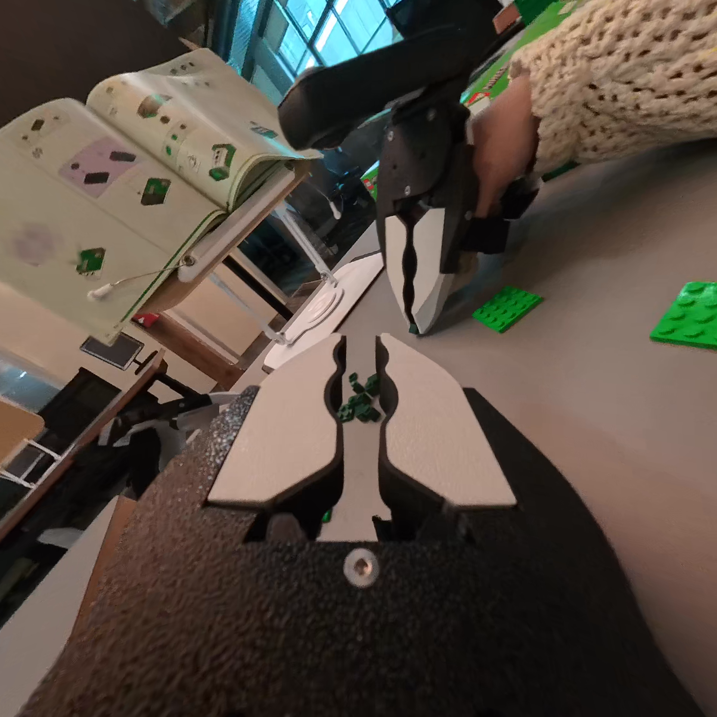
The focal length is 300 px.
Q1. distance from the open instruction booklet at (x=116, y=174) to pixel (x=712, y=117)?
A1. Roughly 44.7 cm

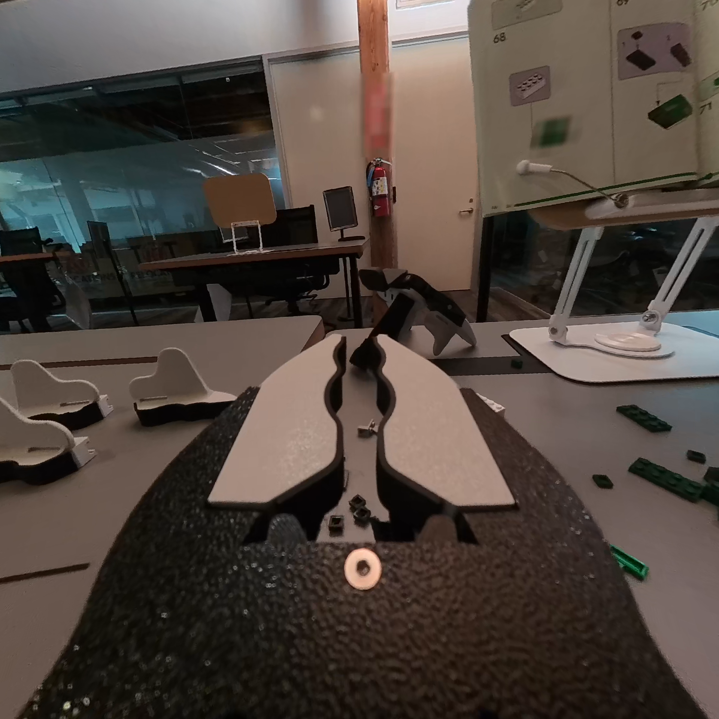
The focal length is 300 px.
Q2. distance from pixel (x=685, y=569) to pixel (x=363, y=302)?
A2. Roughly 347.7 cm

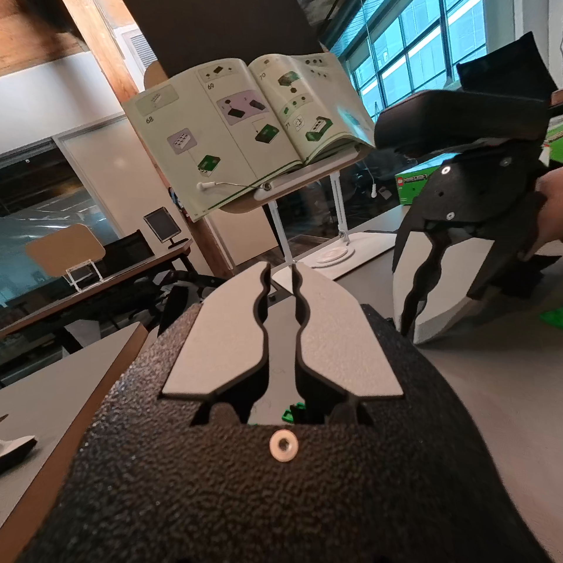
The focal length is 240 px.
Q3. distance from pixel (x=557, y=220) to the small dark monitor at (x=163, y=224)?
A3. Roughly 295.6 cm

